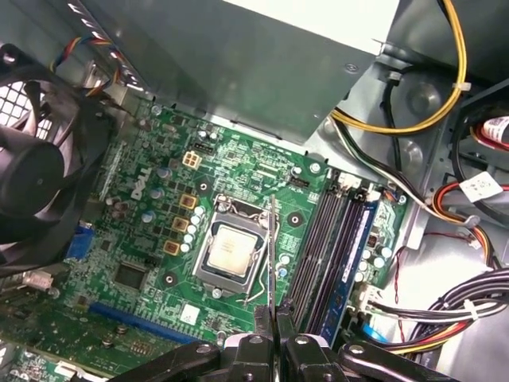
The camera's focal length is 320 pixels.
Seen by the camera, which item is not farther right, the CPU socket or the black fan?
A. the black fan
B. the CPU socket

A. the black fan

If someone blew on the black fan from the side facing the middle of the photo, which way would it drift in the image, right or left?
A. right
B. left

B. left

